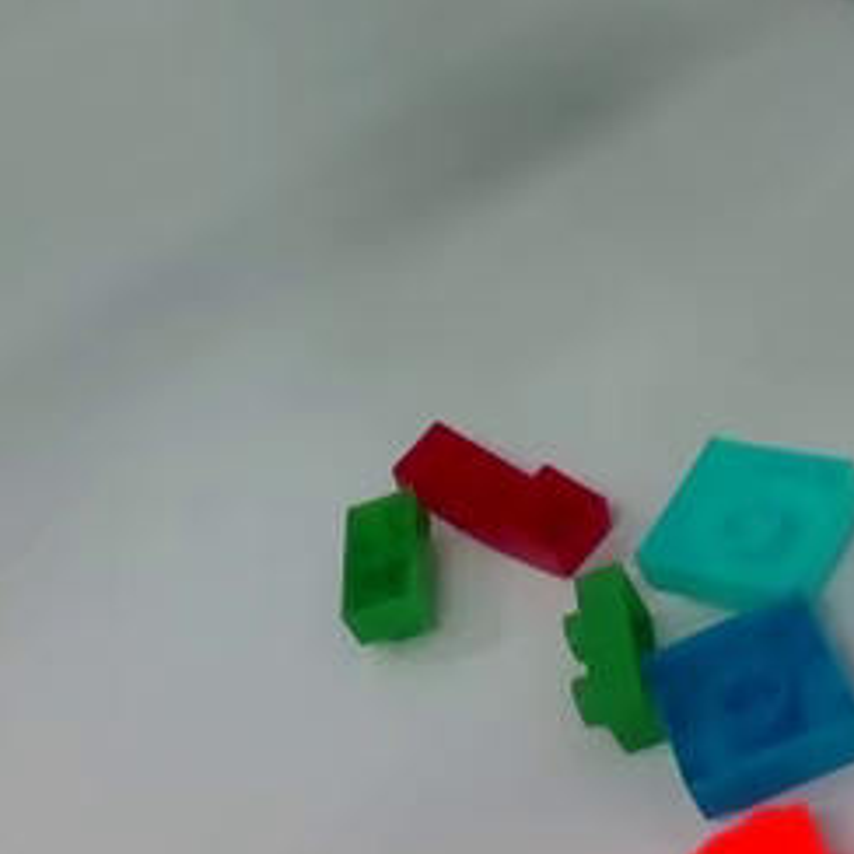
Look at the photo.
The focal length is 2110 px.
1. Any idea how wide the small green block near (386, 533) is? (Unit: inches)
Maybe 0.7 in.
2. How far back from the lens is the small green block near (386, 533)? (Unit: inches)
Its depth is about 17.2 in.
